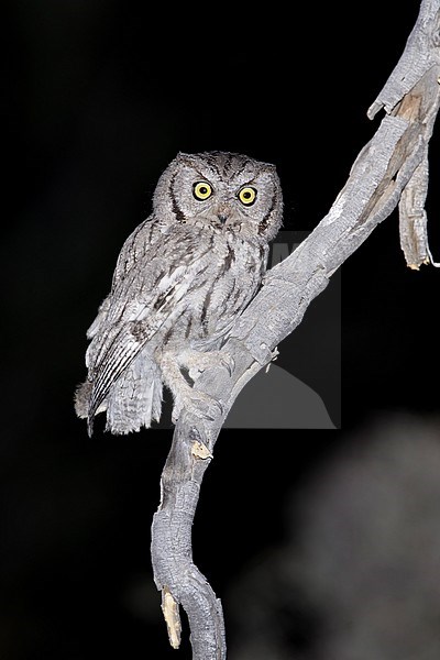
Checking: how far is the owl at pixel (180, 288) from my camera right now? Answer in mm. approx. 759 mm
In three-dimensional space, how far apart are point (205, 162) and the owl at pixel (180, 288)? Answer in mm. approx. 85 mm
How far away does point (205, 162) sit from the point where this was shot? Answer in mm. approx. 755 mm
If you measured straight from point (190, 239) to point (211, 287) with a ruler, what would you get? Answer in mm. approx. 36 mm
